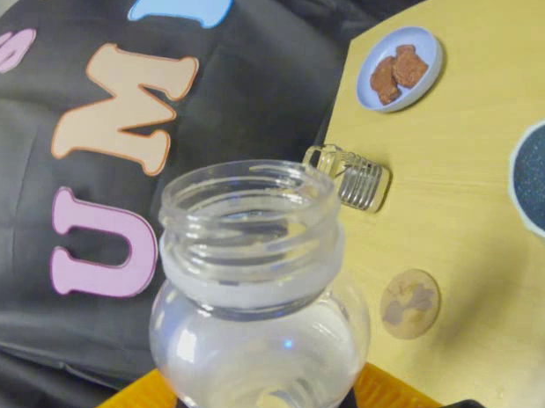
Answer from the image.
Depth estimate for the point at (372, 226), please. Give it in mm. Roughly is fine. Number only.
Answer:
396
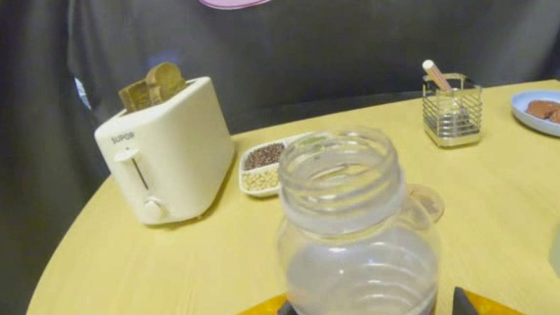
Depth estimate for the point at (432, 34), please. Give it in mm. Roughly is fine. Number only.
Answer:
648
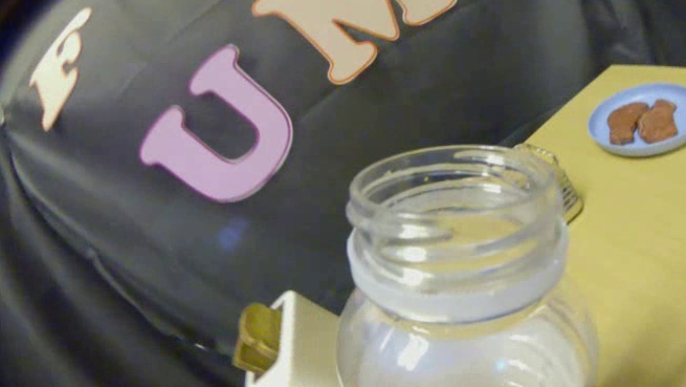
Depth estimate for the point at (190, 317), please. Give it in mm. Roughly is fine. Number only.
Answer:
711
